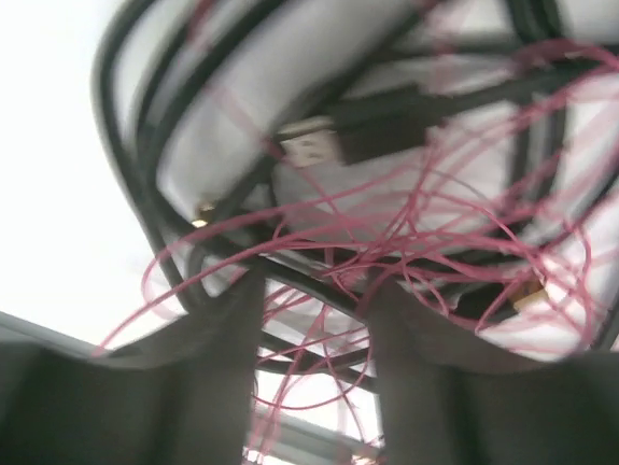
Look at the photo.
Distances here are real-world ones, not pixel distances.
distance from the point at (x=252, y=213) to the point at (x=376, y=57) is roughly 6.6 centimeters
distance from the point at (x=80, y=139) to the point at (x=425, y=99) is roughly 12.0 centimeters
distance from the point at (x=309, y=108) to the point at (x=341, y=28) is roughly 2.5 centimeters
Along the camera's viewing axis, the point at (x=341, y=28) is 12.3 centimeters out.
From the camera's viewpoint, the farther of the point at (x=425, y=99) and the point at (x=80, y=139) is the point at (x=80, y=139).
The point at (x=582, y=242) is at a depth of 14.7 centimeters.
